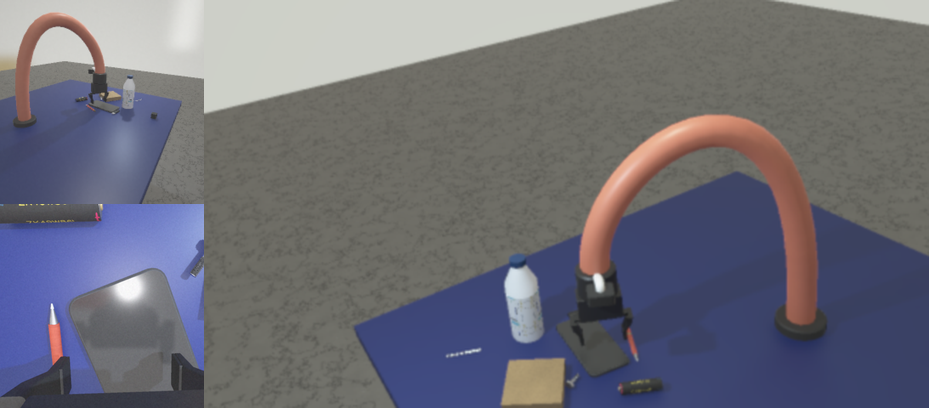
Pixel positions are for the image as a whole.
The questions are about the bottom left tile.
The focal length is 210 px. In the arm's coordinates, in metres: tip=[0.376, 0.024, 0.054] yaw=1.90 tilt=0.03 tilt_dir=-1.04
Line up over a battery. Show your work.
Battery: pixel (45, 209)
Going straight down, the gripper lands at: (121, 360)
Gap right in the image ≈ -0.047 m
Gap up in the image ≈ 0.108 m
Image right, in the arm's axes = (cos(yaw), sin(yaw)) = (cos(1.90), sin(1.90)) = (-0.323, 0.946)
Image up, in the arm's axes = (-sin(yaw), cos(yaw)) = (-0.946, -0.323)
Move = gap right × image right + gap up × image up = -0.047 × (-0.323, 0.946) + 0.108 × (-0.946, -0.323) = (-0.087, -0.079) m
Goal = tip + move = (0.376, 0.024) + (-0.087, -0.079) = (0.289, -0.055) m
Distance to move = √((-0.087)² + (-0.079)²) = 0.118 m
Lined up before the move (within 0.02 m)? 0.118 ≥ 0.02, so no
